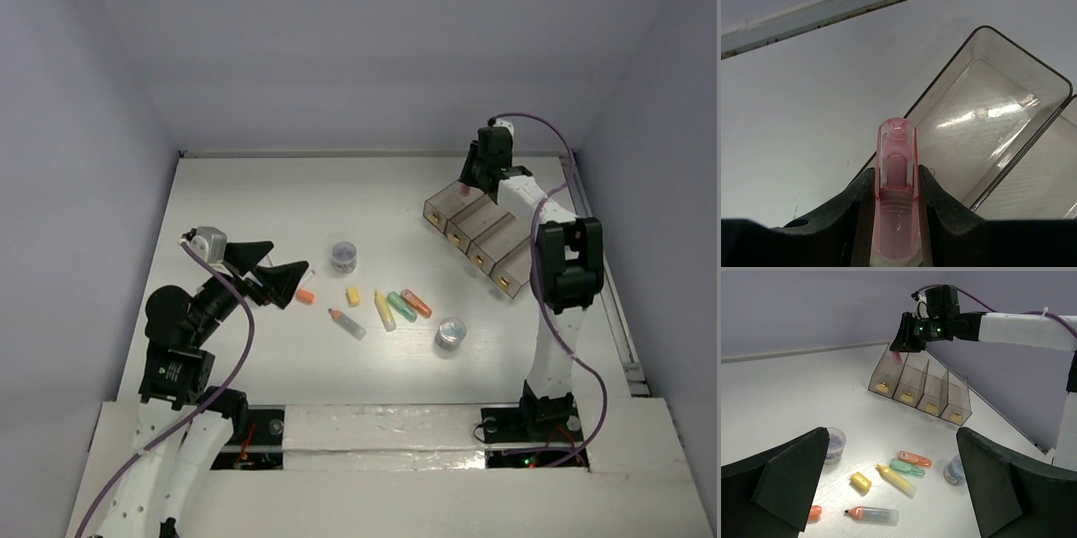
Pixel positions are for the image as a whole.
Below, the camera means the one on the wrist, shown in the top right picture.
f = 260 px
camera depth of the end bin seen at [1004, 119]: 23 cm
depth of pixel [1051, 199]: 22 cm
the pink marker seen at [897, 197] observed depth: 14 cm
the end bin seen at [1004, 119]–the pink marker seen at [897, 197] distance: 14 cm
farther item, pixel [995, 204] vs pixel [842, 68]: pixel [842, 68]
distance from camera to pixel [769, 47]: 30 cm
